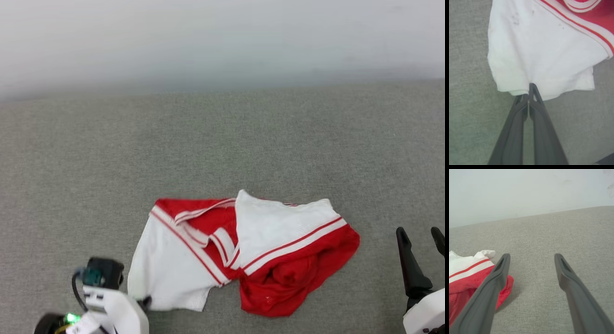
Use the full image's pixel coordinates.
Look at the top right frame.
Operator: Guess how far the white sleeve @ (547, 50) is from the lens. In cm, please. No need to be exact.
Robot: 12 centimetres
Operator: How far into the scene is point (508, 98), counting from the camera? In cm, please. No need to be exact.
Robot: 11 centimetres
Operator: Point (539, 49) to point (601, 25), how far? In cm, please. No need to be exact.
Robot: 7 centimetres
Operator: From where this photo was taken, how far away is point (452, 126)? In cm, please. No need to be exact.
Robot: 10 centimetres
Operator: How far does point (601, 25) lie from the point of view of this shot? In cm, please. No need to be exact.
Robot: 12 centimetres
